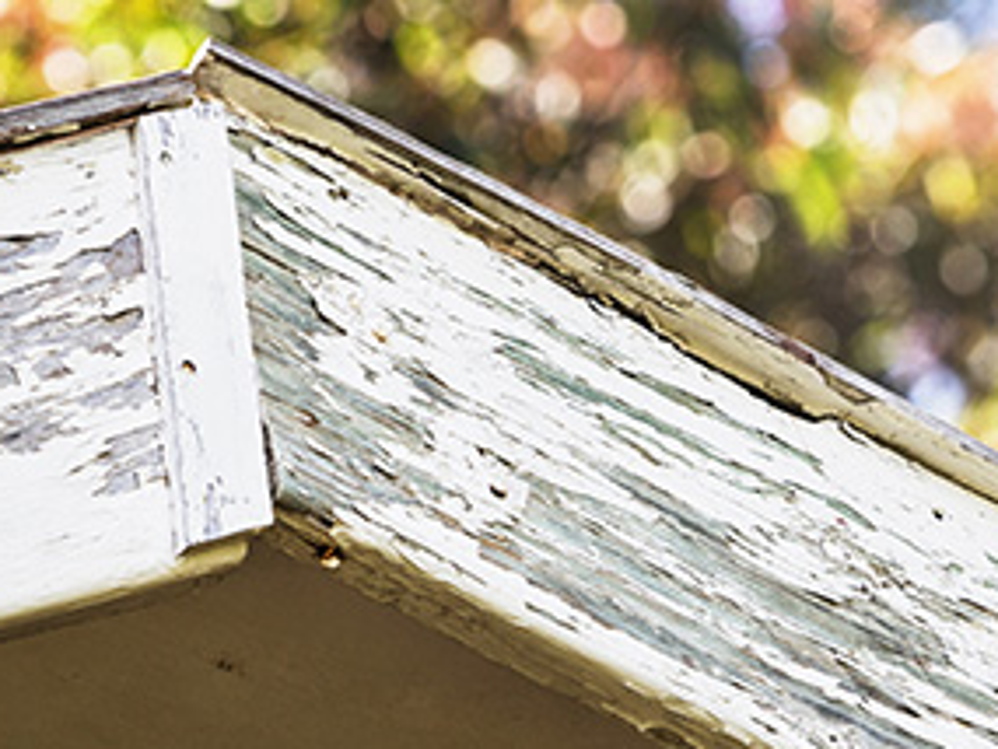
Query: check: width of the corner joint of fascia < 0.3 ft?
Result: yes
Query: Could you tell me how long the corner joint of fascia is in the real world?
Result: 0.6 ft, roughly.
